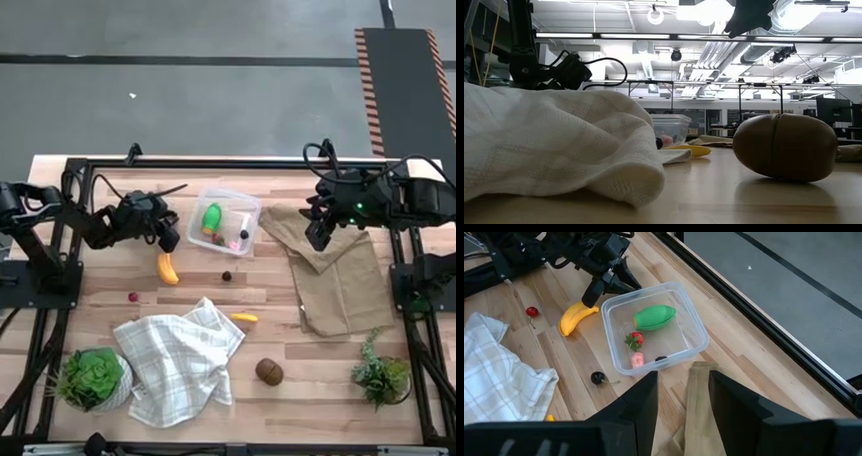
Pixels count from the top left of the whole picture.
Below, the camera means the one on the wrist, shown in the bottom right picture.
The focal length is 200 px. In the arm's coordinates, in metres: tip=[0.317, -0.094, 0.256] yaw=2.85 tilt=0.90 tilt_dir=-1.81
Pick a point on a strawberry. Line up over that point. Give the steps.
Strawberry: pixel (635, 339)
Where the gripper would land: (682, 436)
Offset right in the picture ≈ -0.088 m
Offset up in the picture ≈ 0.170 m
Picture right, in the arm's axes = (cos(yaw), sin(yaw)) = (cos(2.85), sin(2.85)) = (-0.958, 0.287)
Picture up, in the arm's axes = (-sin(yaw), cos(yaw)) = (-0.287, -0.958)
Move = offset right · picture right + offset up · picture up = -0.088 · (-0.958, 0.287) + 0.170 · (-0.287, -0.958) = (0.036, -0.188) m
New position = tip + move = (0.317, -0.094) + (0.036, -0.188) = (0.353, -0.282) m
Length of the move = √(0.036² + (-0.188)²) = 0.191 m
Lined up already (within 0.02 m)? 0.191 ≥ 0.02, so no
